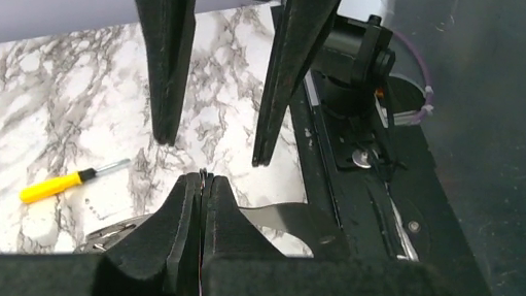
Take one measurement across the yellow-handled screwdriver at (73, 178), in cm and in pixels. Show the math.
True span ≈ 14.4 cm
Edges: (21, 198), (128, 159)
Span in pixels = √((128 − 21)² + (198 − 159)²) = 114 px
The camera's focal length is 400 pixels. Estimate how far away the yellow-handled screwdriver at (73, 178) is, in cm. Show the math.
Distance from the camera = focal length × true span ÷ span in pixels = 400 × 14.4 ÷ 114 = 50.5 cm
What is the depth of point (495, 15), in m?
0.622
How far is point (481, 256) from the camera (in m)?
0.406
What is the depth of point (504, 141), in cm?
48.4
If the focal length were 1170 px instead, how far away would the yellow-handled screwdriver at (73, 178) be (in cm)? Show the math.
Distance from the camera = focal length × true span ÷ span in pixels = 1170 × 14.4 ÷ 114 = 147.8 cm
